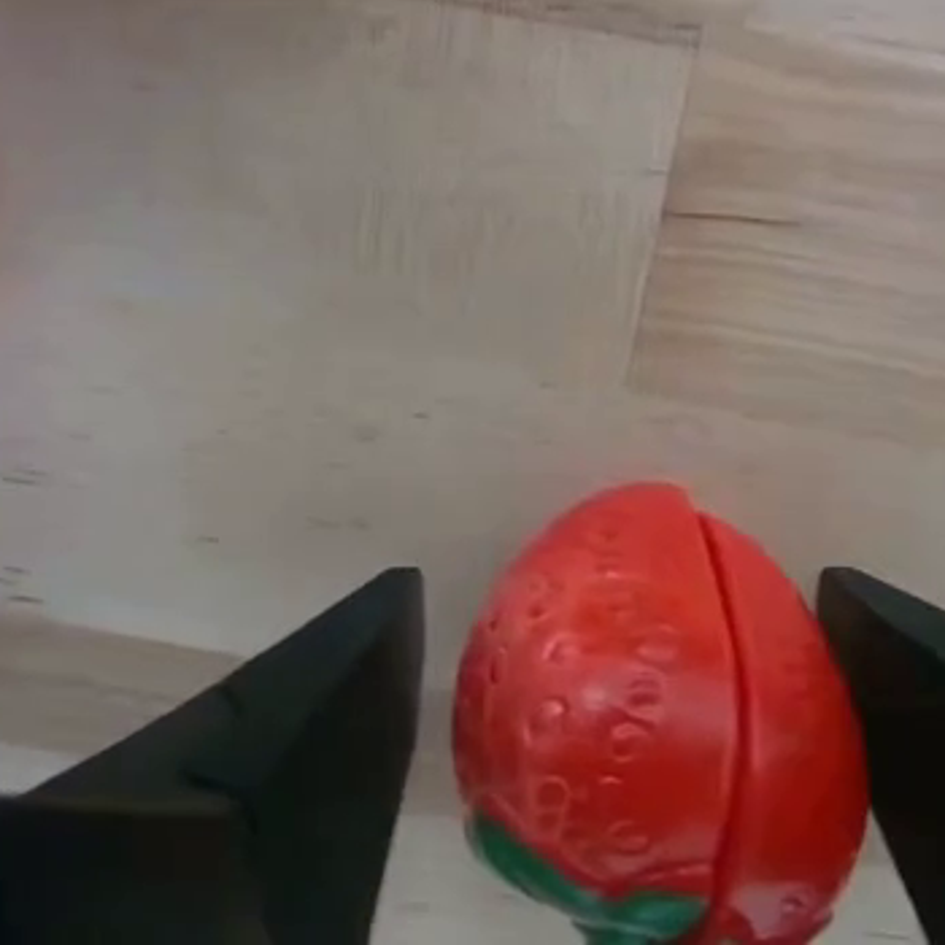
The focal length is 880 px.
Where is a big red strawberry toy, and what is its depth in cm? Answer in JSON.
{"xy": [662, 689], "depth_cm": 8.0}
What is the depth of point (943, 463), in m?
0.11
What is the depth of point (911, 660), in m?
0.08
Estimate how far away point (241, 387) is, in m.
0.11
